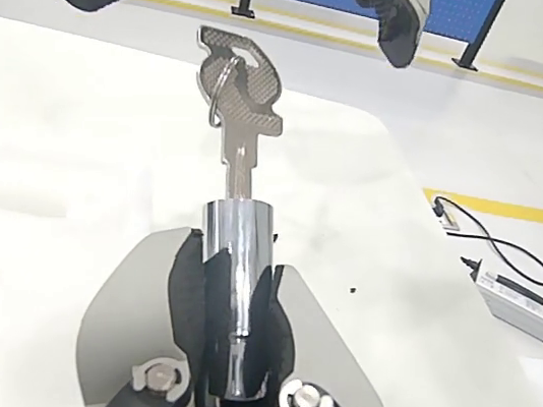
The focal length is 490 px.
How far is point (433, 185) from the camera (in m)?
1.856
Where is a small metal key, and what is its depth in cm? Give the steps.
Location: (239, 78)
Edges: (210, 116), (276, 100)
Size in the image = √((276 − 210)² + (116 − 100)²) = 68 px
Real size ≈ 1.9 cm
Distance from the camera = focal length × real size / size in the image = 490 × 1.9 / 68 = 13.7 cm
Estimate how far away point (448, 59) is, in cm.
302.0
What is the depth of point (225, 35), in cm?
12.7
